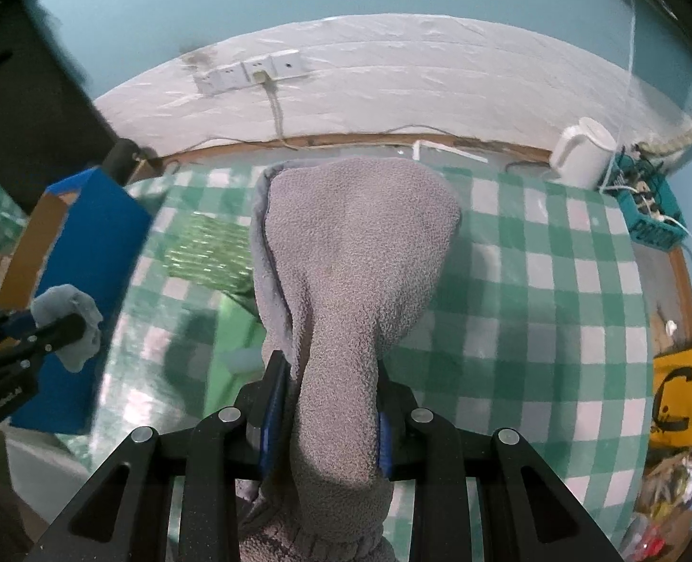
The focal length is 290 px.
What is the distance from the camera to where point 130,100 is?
0.66 m

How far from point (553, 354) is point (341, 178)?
22.9 centimetres

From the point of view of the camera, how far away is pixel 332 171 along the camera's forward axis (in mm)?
136

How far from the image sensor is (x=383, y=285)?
0.341ft

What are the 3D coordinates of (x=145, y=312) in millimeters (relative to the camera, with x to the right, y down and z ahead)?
(-207, 33, 252)

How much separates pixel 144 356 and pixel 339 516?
26.0cm

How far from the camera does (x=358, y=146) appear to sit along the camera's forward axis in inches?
32.46

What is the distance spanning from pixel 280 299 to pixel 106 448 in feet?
0.93

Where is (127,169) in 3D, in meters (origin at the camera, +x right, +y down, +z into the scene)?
(-0.788, -0.416, 0.797)

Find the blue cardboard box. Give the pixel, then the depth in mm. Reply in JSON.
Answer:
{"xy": [95, 245], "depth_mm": 235}

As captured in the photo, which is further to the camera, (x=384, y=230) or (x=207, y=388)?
(x=207, y=388)

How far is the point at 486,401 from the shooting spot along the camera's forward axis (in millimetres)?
205

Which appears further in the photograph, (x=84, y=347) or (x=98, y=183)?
(x=98, y=183)

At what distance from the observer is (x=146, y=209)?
0.30 m

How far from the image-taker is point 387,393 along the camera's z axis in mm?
88

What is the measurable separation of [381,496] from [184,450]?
62 millimetres

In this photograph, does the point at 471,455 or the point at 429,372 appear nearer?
the point at 471,455

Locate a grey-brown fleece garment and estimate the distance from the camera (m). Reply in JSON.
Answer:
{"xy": [352, 264], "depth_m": 0.108}

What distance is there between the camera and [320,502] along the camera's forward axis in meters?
0.07
